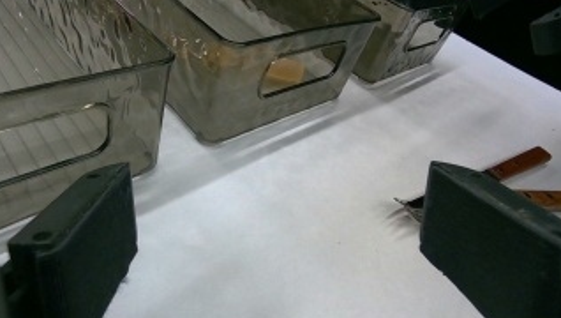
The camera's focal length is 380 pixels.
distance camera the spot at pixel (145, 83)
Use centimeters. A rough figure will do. The camera is 17 cm from the spot at pixel (145, 83).
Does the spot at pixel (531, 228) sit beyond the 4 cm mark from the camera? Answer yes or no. Yes
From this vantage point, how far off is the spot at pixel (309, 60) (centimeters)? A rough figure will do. It's 30 cm away.
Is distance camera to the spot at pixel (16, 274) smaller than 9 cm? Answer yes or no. Yes
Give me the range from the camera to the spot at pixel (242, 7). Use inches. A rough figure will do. Looks like 16 in.
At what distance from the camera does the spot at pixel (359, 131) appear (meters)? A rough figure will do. Around 0.32 m.
